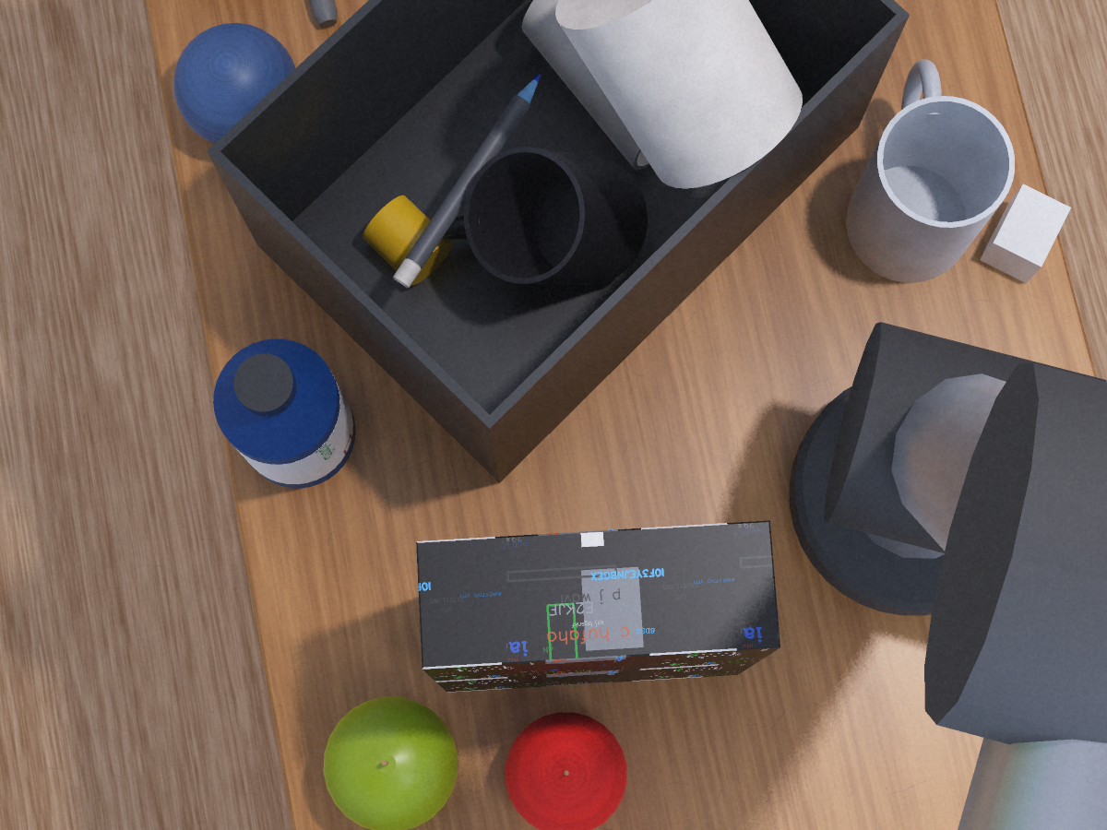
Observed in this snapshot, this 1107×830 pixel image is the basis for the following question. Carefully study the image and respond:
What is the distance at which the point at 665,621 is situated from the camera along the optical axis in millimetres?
886

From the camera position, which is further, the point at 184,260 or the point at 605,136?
the point at 184,260

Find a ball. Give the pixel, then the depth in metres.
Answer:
[227, 76], 1.083 metres

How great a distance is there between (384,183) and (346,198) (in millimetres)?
24

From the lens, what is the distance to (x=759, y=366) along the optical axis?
112.4 cm

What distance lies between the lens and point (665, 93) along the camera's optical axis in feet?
3.076

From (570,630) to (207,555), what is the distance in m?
0.900

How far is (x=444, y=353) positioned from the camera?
112.2cm

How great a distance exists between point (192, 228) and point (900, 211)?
1.347 feet

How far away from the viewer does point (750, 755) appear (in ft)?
3.548

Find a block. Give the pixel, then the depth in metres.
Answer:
[1025,233], 1.101 metres

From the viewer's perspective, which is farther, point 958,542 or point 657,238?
point 657,238

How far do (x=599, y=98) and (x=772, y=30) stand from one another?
0.389 ft

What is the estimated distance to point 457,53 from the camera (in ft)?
3.735

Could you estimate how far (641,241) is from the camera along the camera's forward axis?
1.094m

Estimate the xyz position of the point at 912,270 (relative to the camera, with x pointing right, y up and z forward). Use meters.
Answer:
(0.204, 0.082, 1.107)

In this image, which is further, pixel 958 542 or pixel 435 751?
pixel 435 751

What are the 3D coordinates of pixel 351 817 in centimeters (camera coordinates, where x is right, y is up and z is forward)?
(-10.7, -21.3, 103.2)

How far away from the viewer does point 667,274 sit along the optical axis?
101.0 cm
